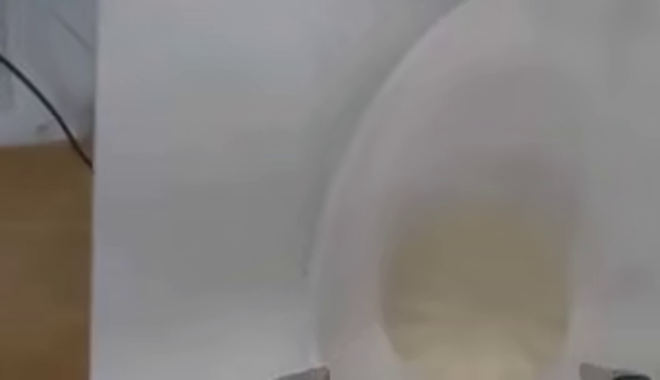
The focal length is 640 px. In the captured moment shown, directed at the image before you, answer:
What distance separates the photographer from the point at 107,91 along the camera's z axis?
28.2 centimetres

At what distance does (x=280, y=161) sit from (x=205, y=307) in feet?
0.227

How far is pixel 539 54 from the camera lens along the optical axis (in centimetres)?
25.9

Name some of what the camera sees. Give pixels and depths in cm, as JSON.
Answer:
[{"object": "steamed baozi", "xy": [481, 286], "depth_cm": 26.5}]

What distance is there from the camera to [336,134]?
27.4 cm

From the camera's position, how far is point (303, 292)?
0.274 meters

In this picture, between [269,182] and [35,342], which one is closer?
[269,182]

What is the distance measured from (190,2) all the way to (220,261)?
107mm

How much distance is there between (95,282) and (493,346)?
0.169 m

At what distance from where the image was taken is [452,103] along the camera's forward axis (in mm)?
261

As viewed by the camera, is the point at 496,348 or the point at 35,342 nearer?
the point at 496,348

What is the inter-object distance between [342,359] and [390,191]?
2.89 inches

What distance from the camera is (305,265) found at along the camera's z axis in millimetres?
274

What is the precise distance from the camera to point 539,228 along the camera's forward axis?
0.264m

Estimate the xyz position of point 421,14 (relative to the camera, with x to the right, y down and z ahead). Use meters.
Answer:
(0.039, -0.074, 0.272)

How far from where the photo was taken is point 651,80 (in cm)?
25.8

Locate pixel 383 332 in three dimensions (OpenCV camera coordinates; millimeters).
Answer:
(23, 60, 267)
